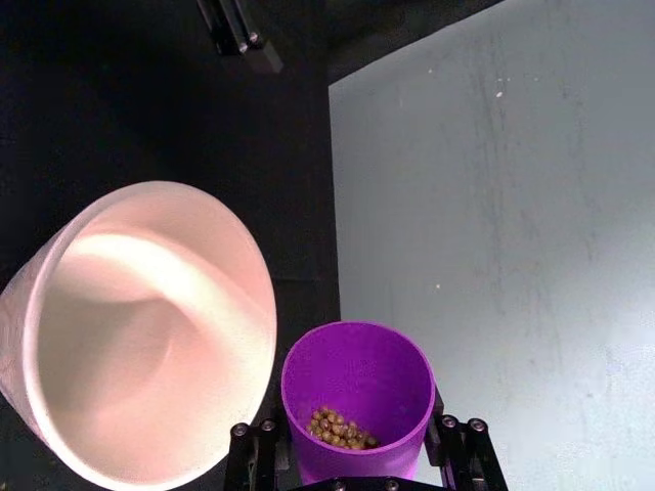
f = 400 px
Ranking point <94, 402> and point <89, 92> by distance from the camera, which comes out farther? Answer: Point <89, 92>.
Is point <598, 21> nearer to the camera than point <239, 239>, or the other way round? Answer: Point <239, 239>.
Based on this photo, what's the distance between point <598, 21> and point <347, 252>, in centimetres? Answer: Roughly 56.0cm.
